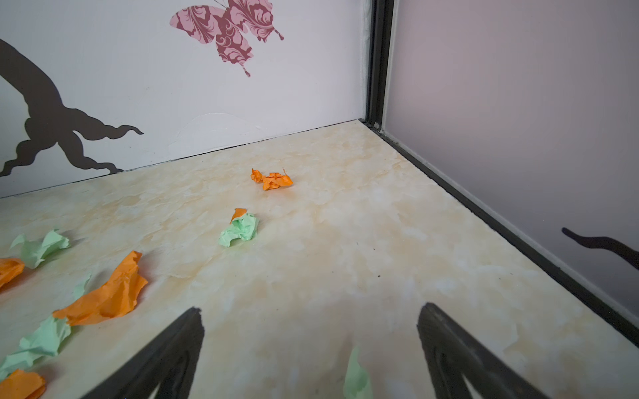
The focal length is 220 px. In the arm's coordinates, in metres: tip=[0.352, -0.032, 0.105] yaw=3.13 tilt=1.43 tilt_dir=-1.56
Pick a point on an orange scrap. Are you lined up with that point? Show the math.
Orange scrap: at (276, 180)
Spot straight below the gripper: (323, 396)
Gap right in the image ≈ -0.054 m
Gap up in the image ≈ 0.222 m
Image right, in the arm's axes = (cos(yaw), sin(yaw)) = (cos(3.13), sin(3.13)) = (-1.000, 0.012)
Image up, in the arm's axes = (-sin(yaw), cos(yaw)) = (-0.012, -1.000)
Move = gap right × image right + gap up × image up = -0.054 × (-1.000, 0.012) + 0.222 × (-0.012, -1.000) = (0.051, -0.223) m
Target = tip + move = (0.352, -0.032) + (0.051, -0.223) = (0.403, -0.255) m
Length of the move = √(0.051² + (-0.223)²) = 0.229 m
Lined up (within 0.02 m)? 0.229 ≥ 0.02, so no
